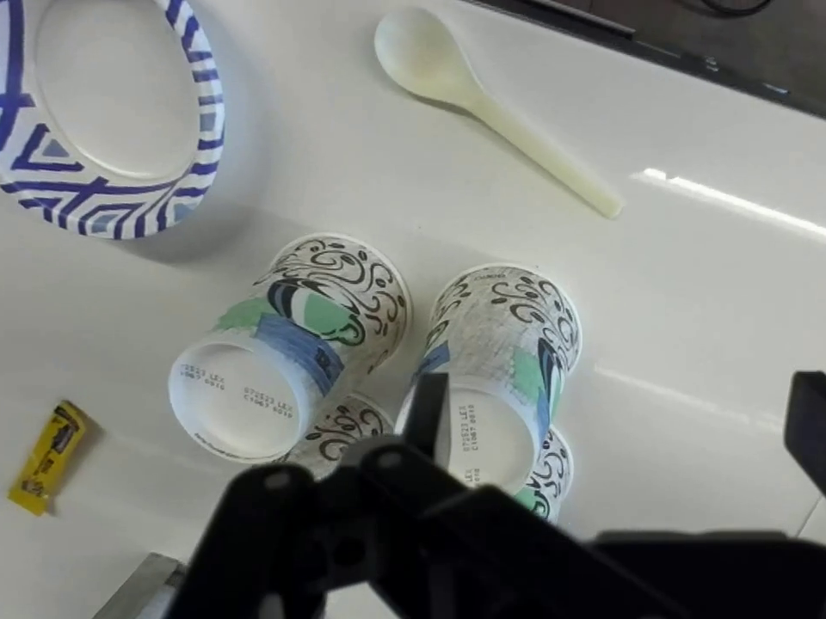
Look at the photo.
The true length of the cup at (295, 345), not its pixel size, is 133 mm.
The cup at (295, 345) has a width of 63 mm.
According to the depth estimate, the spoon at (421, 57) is 306 mm from the camera.
